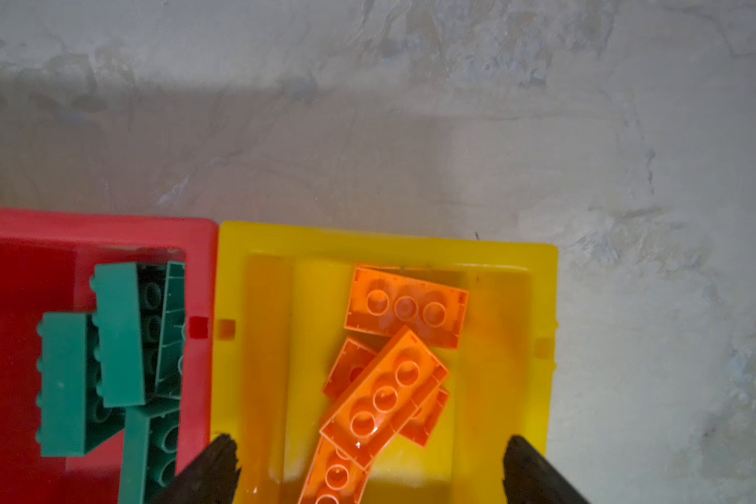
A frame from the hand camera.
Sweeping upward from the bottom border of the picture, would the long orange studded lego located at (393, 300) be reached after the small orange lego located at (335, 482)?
Yes
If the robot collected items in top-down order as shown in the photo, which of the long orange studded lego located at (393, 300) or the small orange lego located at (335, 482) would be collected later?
The small orange lego
